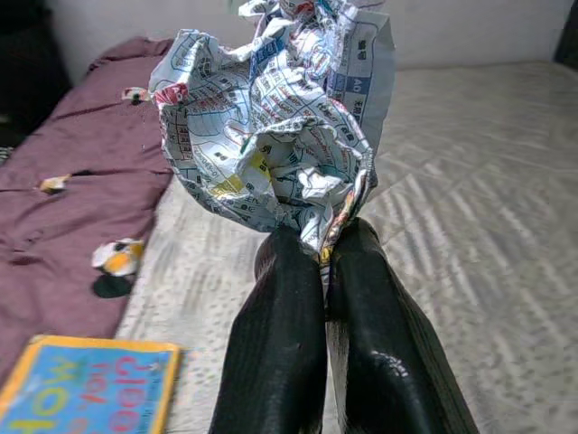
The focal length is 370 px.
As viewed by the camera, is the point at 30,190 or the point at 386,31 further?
the point at 30,190

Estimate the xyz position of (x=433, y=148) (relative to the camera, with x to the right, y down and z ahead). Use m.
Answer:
(0.347, -0.157, 0.877)

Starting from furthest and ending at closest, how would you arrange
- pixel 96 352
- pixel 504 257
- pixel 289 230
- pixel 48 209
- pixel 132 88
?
pixel 132 88 → pixel 48 209 → pixel 504 257 → pixel 96 352 → pixel 289 230

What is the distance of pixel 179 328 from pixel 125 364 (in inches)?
3.20

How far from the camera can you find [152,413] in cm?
41.7

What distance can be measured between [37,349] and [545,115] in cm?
121.7

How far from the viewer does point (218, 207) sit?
102mm

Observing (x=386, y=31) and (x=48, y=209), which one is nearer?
(x=386, y=31)

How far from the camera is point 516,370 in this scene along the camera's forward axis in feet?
1.445

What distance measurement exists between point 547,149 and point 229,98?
0.975 meters

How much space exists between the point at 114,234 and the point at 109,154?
32.6cm

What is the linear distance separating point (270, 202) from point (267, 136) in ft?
0.055

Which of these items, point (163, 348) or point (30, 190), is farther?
point (30, 190)

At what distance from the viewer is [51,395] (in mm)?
418

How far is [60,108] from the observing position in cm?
110.3

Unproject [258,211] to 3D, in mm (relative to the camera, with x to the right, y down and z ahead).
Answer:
(-8, -1, 97)

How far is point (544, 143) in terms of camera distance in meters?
0.874

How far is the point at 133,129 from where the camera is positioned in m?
0.964

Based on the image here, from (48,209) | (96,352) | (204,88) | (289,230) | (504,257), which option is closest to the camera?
(289,230)

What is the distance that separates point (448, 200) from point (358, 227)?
69.5 centimetres

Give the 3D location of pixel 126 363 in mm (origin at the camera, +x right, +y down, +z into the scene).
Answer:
(-200, 185, 457)

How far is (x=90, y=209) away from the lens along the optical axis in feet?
2.263

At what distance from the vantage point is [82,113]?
3.516ft
